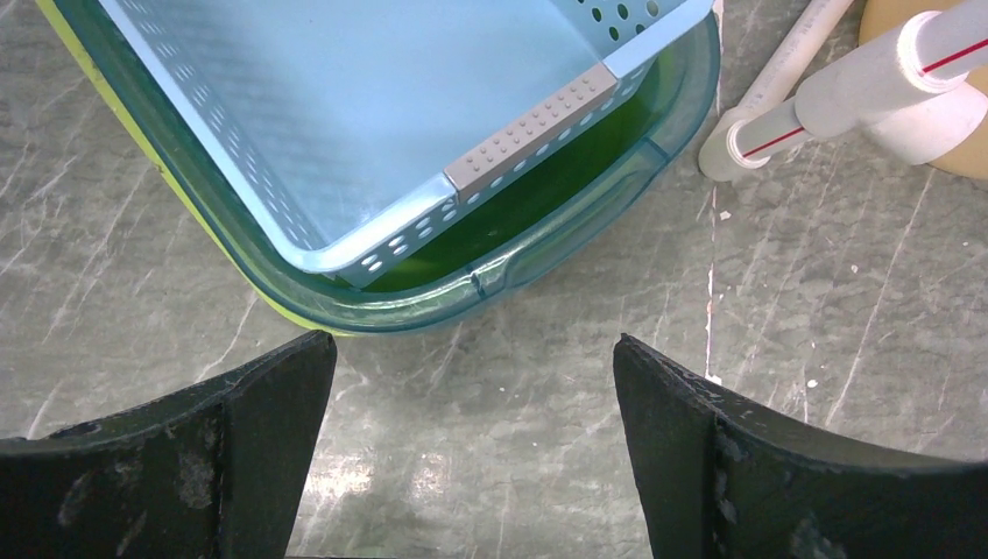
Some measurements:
Would a 0.09 m advance of the TCP along its approach vector fall short of the large container at (x=406, y=309)?
Answer: No.
Which way to the large container at (x=406, y=309) from the tool tip, left or right?
Answer: I'd say left.
